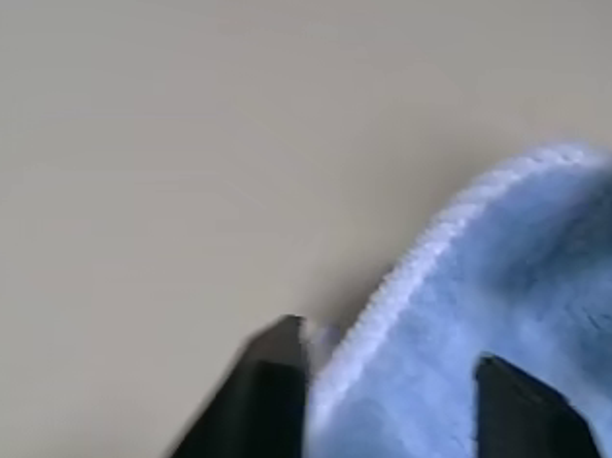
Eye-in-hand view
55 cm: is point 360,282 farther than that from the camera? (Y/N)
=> N
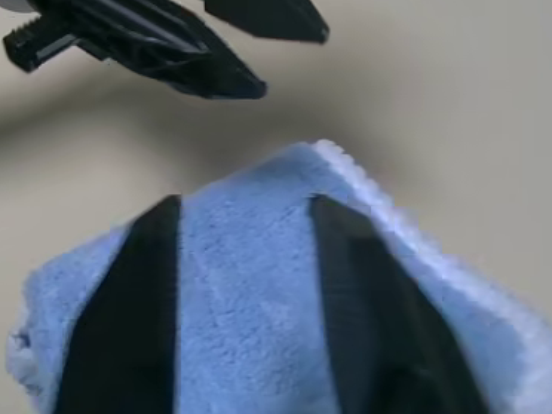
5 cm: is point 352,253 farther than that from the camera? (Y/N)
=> Y
